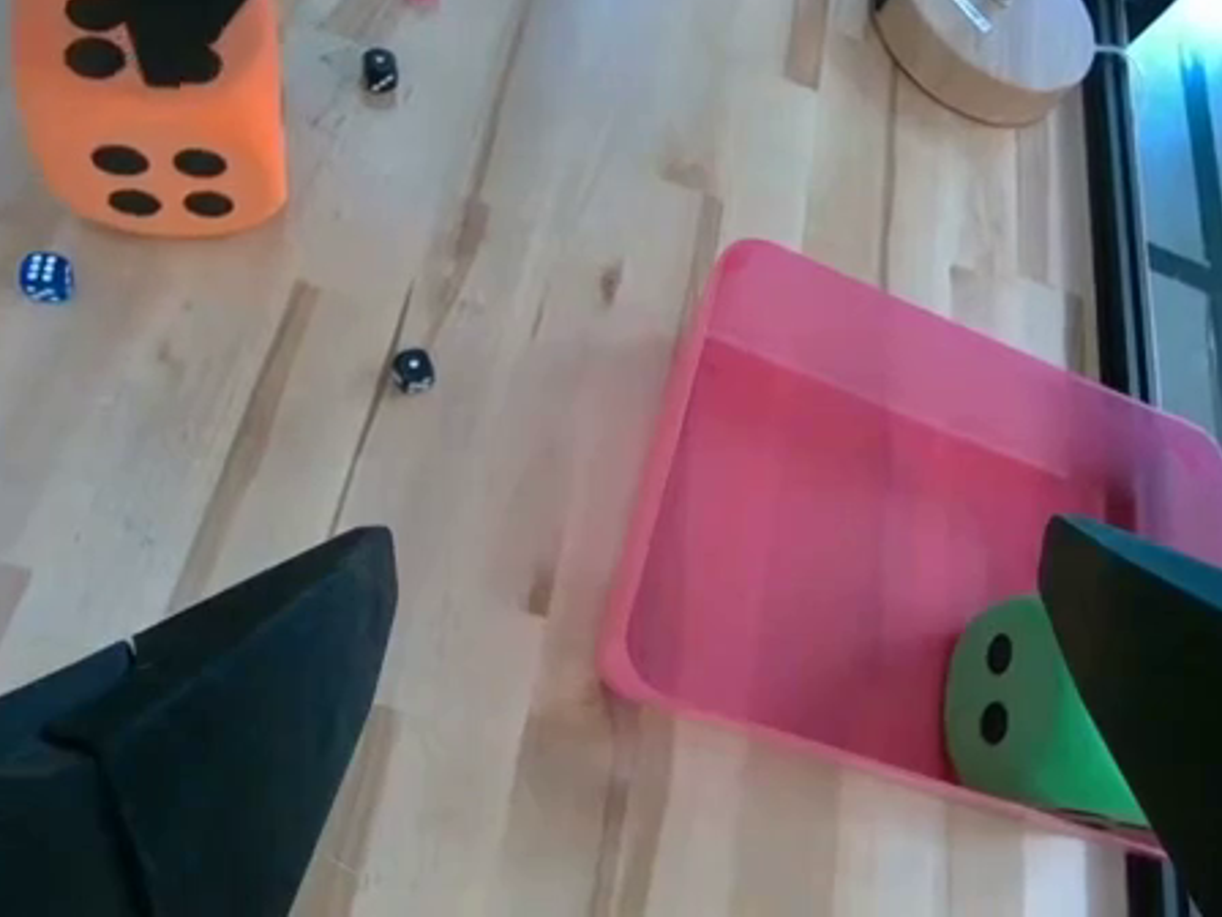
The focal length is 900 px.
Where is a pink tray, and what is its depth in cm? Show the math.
Location: (882, 481)
Endpoints: (830, 755), (1002, 345)
Size in pixels = √((1002 - 830)² + (755 - 345)²) = 445 px
Actual size ≈ 18.9 cm
Distance from the camera = focal length · actual size / size in pixels = 900 · 18.9 / 445 = 38.2 cm
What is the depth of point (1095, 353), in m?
0.496
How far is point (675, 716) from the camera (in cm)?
35.1
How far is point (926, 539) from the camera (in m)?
0.417
